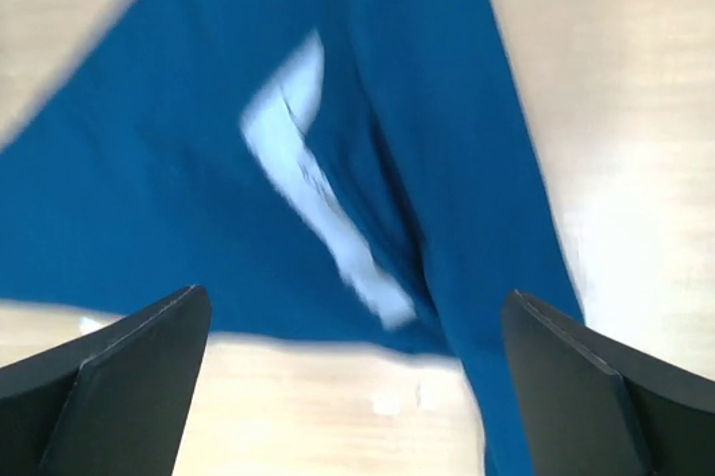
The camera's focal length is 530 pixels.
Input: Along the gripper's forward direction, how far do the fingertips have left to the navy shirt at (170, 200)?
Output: Approx. 7.1 inches.
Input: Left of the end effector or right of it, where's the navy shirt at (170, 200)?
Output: Left.
